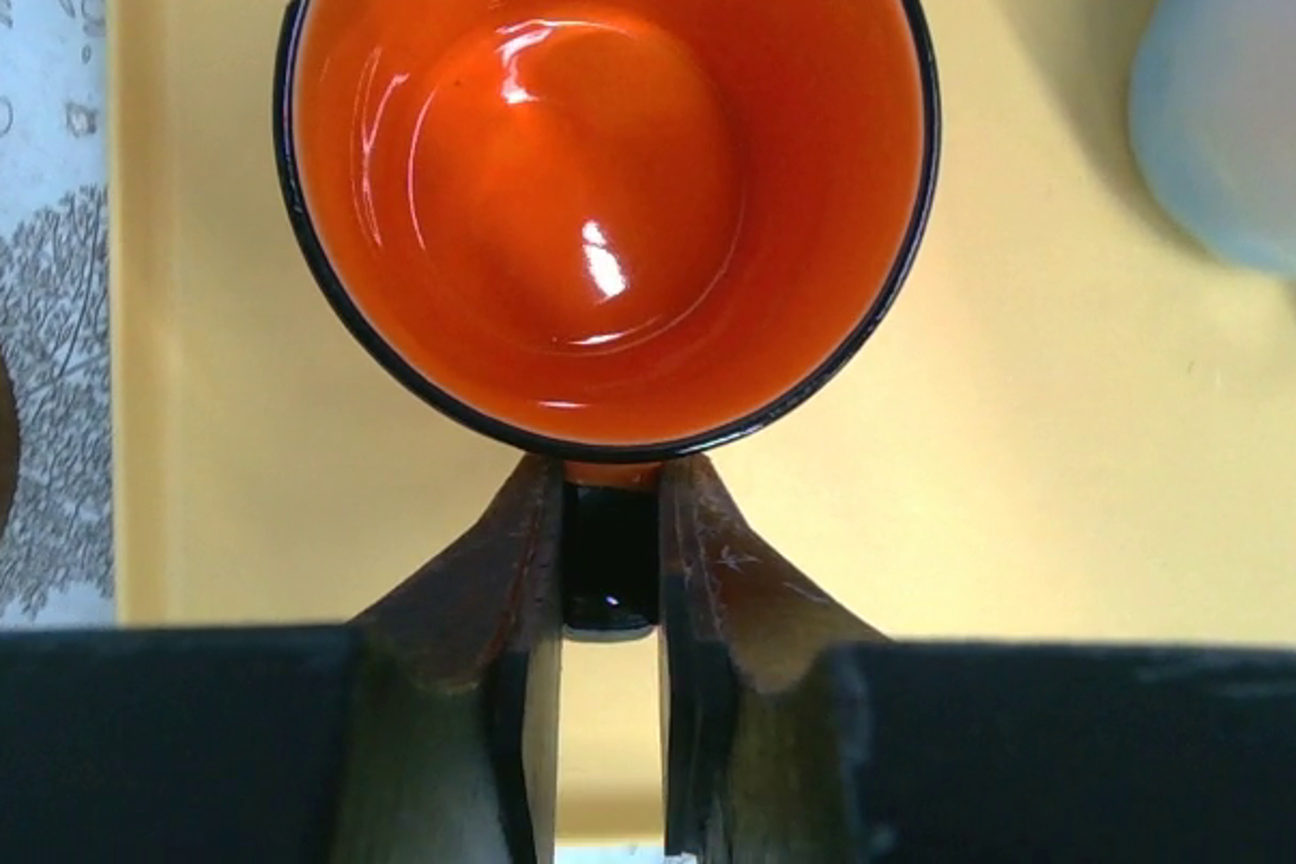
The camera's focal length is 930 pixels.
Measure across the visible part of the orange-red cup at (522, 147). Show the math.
Actual size ≈ 8.5 cm
Endpoints: (278, 147), (936, 147)
Size in pixels = 936 − 278 = 658 px
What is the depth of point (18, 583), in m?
0.20
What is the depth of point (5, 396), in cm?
19.6
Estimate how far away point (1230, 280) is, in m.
0.22
